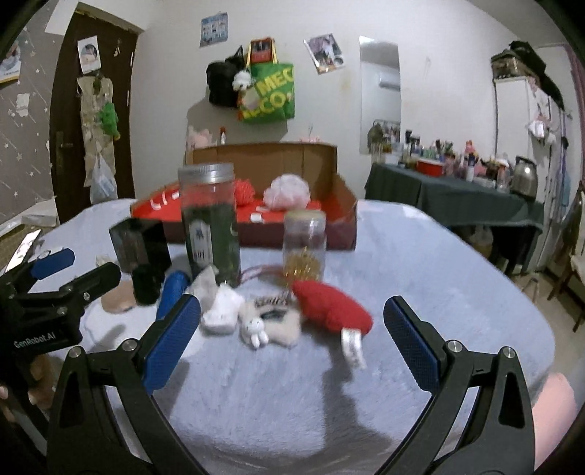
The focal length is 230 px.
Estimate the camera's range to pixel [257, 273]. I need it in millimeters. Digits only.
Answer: 253
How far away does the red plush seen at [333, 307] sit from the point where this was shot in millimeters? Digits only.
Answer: 161
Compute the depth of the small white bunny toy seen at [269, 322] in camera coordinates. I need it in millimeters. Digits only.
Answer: 168
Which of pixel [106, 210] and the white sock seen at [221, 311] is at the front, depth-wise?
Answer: white sock seen at [221, 311]
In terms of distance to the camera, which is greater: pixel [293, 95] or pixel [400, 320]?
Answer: pixel [293, 95]
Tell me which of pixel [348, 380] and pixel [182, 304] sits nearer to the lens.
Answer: pixel [182, 304]
